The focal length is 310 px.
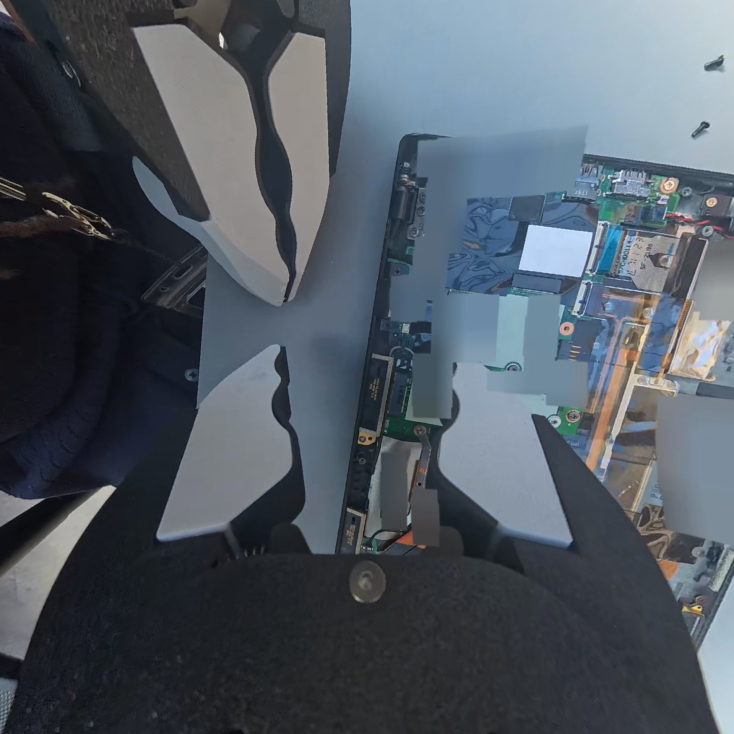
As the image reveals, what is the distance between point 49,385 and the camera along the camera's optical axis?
212 millimetres

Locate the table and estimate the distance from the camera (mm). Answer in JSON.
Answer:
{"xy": [516, 59], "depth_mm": 140}

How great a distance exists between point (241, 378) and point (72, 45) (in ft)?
0.264

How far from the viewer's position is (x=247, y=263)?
0.375ft

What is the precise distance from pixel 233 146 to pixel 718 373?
230mm

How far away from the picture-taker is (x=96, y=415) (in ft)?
0.813

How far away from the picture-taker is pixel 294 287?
0.471 ft

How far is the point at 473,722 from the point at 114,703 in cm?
4.4

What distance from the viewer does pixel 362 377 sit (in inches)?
6.82

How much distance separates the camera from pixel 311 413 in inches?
7.09

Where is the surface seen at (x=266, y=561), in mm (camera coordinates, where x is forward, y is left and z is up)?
(52, 17, -33)

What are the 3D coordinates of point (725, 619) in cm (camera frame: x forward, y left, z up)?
(17.9, -20.9, -14.7)

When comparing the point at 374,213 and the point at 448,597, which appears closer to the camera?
the point at 448,597

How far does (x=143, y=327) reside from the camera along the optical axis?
0.806 feet

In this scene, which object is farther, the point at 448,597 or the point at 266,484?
the point at 266,484

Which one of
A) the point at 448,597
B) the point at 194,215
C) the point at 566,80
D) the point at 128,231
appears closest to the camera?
the point at 448,597

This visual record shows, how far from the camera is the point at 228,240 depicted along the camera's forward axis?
0.338 ft

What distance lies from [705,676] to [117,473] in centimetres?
46.5
